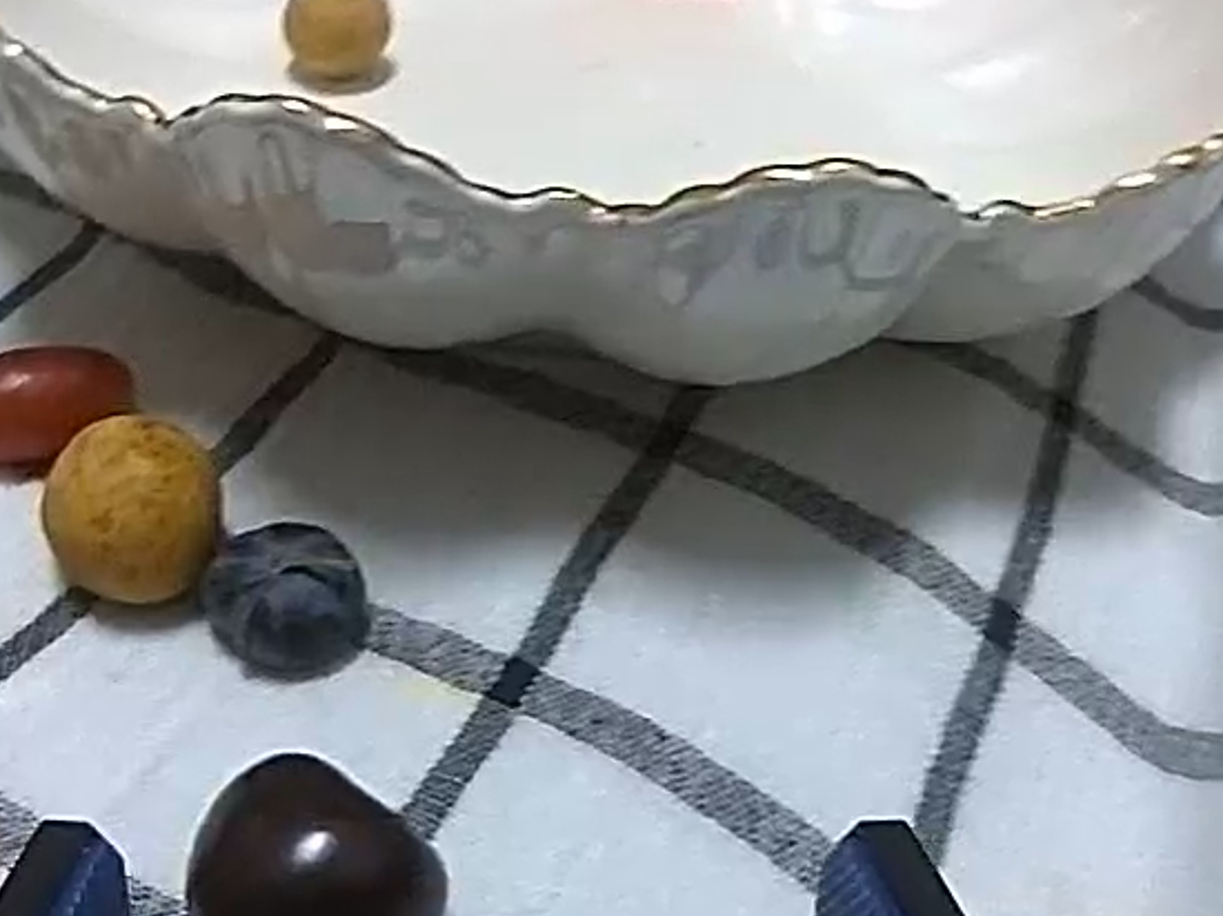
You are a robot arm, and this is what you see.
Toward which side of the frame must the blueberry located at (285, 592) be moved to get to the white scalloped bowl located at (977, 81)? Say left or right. right
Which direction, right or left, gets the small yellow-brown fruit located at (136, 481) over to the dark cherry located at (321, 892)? right
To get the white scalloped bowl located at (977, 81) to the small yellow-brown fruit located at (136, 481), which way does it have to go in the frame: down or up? down
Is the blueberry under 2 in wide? yes
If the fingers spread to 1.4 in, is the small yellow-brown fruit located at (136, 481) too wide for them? no
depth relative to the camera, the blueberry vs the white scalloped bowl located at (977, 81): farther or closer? closer
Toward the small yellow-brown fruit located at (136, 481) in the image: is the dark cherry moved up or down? up
